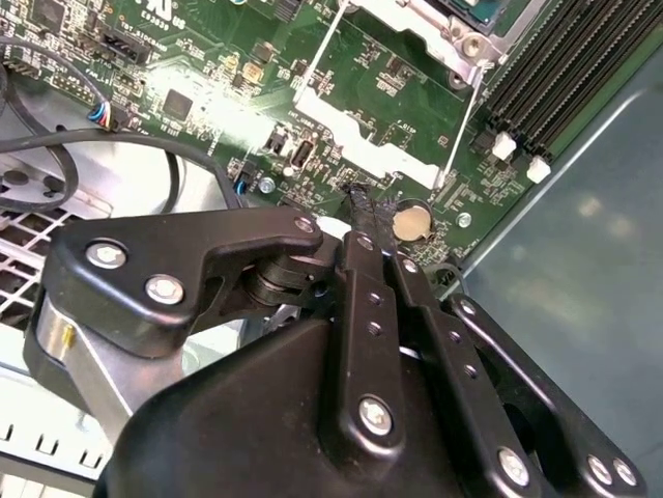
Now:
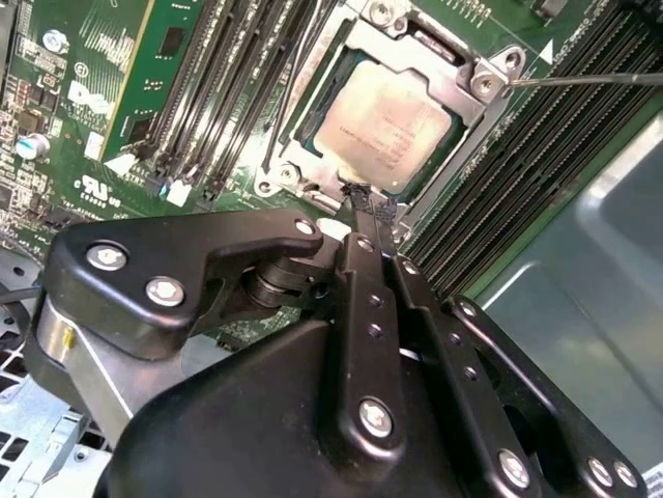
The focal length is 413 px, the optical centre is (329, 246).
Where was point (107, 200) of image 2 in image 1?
[170, 20]
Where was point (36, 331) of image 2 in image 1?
on the gripper
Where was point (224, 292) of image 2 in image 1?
on the gripper
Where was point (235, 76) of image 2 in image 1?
out of view
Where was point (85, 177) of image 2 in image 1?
out of view
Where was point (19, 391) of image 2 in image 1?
hidden
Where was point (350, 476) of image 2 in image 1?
on the gripper
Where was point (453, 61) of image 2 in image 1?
out of view
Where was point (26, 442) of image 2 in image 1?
hidden
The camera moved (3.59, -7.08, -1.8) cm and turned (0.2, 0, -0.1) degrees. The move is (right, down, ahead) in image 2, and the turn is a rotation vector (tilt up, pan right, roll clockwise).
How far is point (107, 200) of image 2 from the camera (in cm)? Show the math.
Same point in image 1: (170, 20)
Lens distortion: small
With the camera's turn undone = (170, 20) rotated by (-0.2, 0, 0.1) degrees = (171, 22)
Parallax in y = 22 - 200 = -178 px
Pixels from centre = 22 - 246 = -224 px
Depth = (focal length * move down - pixels from centre * move ahead) / parallax = (413 * (-7.08) - (-224) * (-1.8)) / (-178) = (-2924.04 - 403.2) / (-178) = -3327.24 / (-178) = 18.7 cm
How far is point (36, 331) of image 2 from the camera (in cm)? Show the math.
Same point in image 1: it moves with the camera, so can't triangulate
Depth: about 7.7 cm
